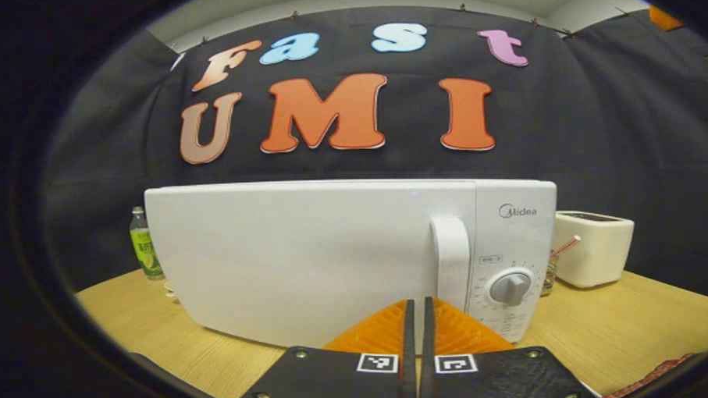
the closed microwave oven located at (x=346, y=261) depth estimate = 17 cm.
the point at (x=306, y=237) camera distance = 17 cm.
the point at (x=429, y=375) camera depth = 6 cm.
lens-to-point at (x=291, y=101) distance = 69 cm.
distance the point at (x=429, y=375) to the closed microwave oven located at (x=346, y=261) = 11 cm.
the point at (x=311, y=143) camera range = 69 cm.
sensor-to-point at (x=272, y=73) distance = 71 cm.
